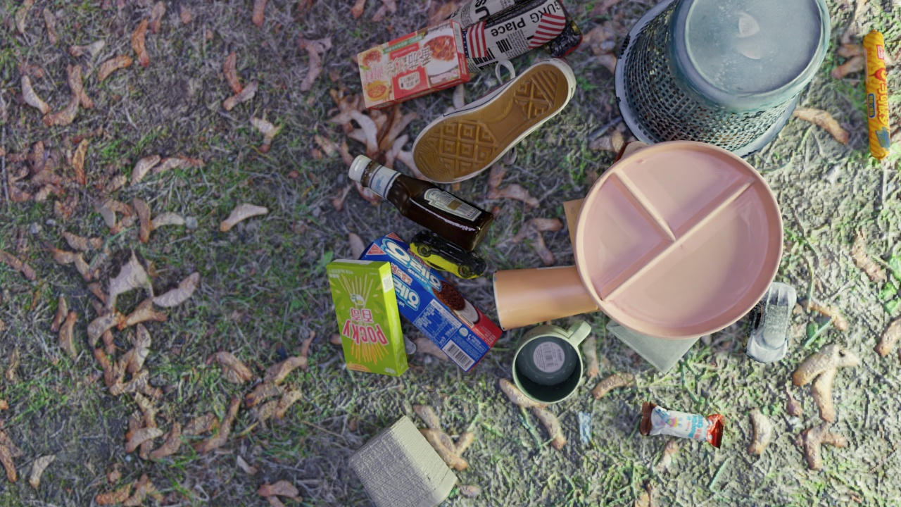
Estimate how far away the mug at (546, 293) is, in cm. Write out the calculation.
Opposite edges: (495, 307), (586, 291)
Actual size ≈ 11.7 cm
Apparent size = √((586 − 495)² + (307 − 291)²) = 92 px
Focal length ≈ 650 px
Distance = focal length × actual size ÷ apparent size = 650 × 11.7 ÷ 92 = 82.7 cm
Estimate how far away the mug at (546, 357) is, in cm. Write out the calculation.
Opposite edges: (551, 324), (551, 403)
Actual size ≈ 9.9 cm
Apparent size = 403 − 324 = 79 px
Distance = focal length × actual size ÷ apparent size = 650 × 9.9 ÷ 79 = 81.5 cm
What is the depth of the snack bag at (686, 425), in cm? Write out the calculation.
Opposite edges: (641, 417), (723, 431)
Actual size ≈ 10.5 cm
Apparent size = √((723 − 641)² + (431 − 417)²) = 83 px
Distance = focal length × actual size ÷ apparent size = 650 × 10.5 ÷ 83 = 82.2 cm
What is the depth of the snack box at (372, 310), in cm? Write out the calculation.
Opposite edges: (356, 259), (377, 373)
Actual size ≈ 15.2 cm
Apparent size = √((377 − 356)² + (373 − 259)²) = 116 px
Distance = focal length × actual size ÷ apparent size = 650 × 15.2 ÷ 116 = 85.2 cm
